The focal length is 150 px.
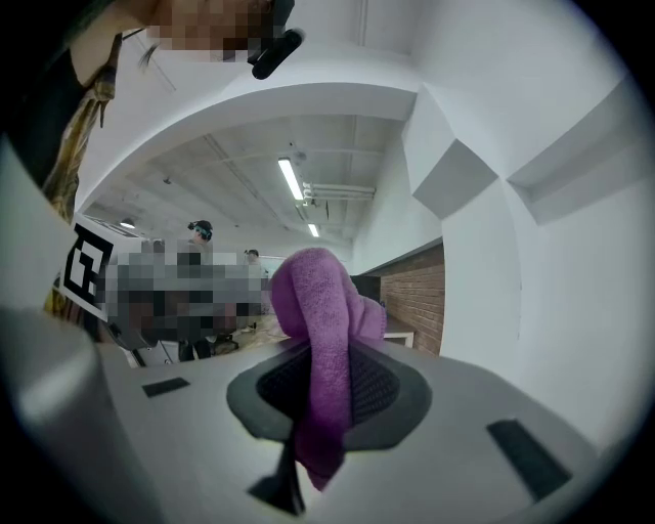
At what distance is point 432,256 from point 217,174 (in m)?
3.92

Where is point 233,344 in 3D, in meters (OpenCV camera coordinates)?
(-1.551, 1.369, 2.028)

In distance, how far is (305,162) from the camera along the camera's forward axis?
253.3 centimetres

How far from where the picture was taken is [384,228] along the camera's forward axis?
6.896 feet

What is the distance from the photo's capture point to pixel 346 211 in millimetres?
4115

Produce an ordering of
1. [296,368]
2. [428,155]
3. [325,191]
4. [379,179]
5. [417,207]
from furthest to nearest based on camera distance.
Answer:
1. [325,191]
2. [379,179]
3. [417,207]
4. [428,155]
5. [296,368]

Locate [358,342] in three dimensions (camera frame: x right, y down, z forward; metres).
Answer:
(0.016, 0.052, 0.087)

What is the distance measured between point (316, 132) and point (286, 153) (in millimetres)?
618

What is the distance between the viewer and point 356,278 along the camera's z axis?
191.2cm

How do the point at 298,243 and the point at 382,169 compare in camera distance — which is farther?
the point at 298,243

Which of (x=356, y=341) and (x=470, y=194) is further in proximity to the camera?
(x=470, y=194)

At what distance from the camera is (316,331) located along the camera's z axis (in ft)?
0.29

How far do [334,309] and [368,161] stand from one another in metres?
2.90

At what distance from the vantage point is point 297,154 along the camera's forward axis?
2083mm

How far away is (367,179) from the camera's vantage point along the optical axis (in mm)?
2814

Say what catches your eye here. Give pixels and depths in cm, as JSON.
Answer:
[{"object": "cloth", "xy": [321, 337], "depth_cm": 8.6}]

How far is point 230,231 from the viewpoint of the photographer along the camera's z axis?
472.8 centimetres

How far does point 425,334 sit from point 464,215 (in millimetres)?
1007
